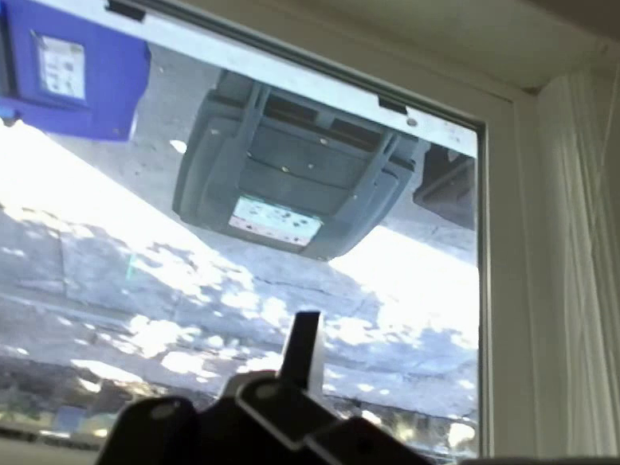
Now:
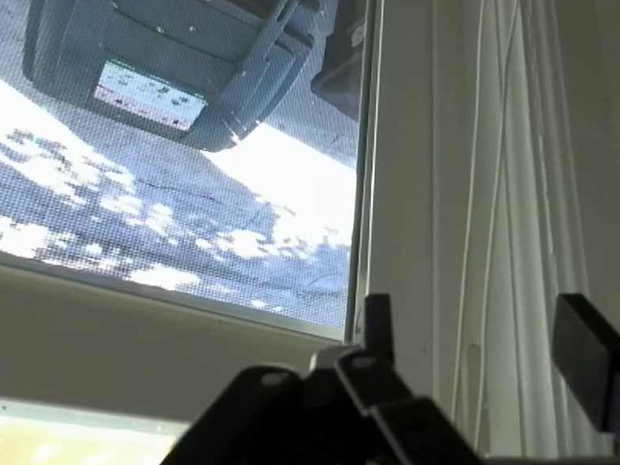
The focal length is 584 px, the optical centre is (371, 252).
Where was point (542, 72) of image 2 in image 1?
[609, 299]
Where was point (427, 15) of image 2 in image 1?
[520, 248]
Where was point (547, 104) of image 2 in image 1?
[614, 325]
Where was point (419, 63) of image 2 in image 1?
[516, 289]
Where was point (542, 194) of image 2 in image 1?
[614, 399]
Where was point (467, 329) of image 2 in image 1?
out of view
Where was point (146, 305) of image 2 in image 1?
out of view
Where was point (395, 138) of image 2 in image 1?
[503, 354]
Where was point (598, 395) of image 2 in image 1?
on the gripper
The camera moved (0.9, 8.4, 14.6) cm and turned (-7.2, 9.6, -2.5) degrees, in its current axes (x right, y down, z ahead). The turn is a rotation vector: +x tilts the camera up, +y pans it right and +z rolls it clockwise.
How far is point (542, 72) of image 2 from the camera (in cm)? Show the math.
Same point in image 1: (609, 299)
Lens distortion: small
Without the rotation = (609, 299) rotated by (7.2, -9.6, 2.5) degrees = (500, 233)
Parallax in y = 233 - 72 = 161 px
Pixels from centre = 233 - 252 = -19 px
Depth = (focal length * move down - pixels from centre * move ahead) / parallax = (584 * 8.4 - (-19) * 14.6) / 161 = (4905.6 - (-277.4)) / 161 = 5183 / 161 = 32.2 cm
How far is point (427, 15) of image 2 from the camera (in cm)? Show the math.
Same point in image 1: (520, 248)
Lens distortion: small
Without the rotation = (520, 248) rotated by (7.2, -9.6, 2.5) degrees = (421, 179)
Parallax in y = 179 - 15 = 164 px
Pixels from centre = 179 - 252 = -73 px
Depth = (focal length * move down - pixels from centre * move ahead) / parallax = (584 * 8.4 - (-73) * 14.6) / 164 = (4905.6 - (-1065.8)) / 164 = 5971.4 / 164 = 36.4 cm
